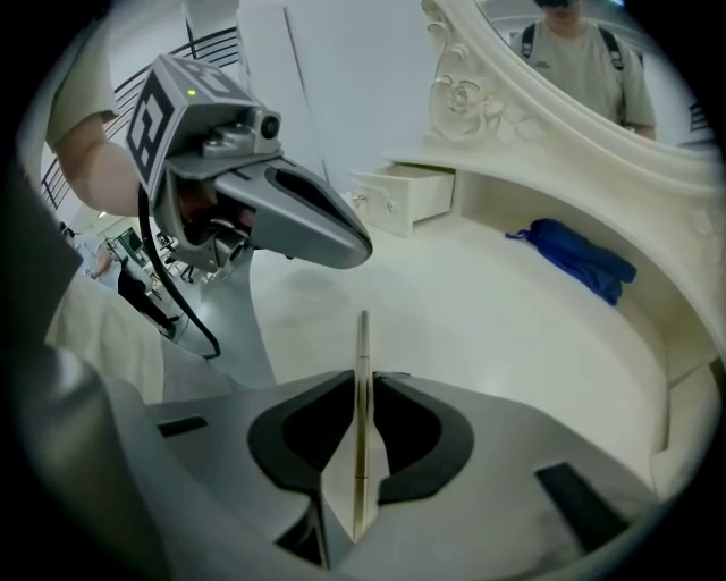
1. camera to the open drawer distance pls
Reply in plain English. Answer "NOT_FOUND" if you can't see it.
It's 0.192 meters away.
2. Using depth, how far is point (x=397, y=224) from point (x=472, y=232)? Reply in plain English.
Roughly 0.109 meters.
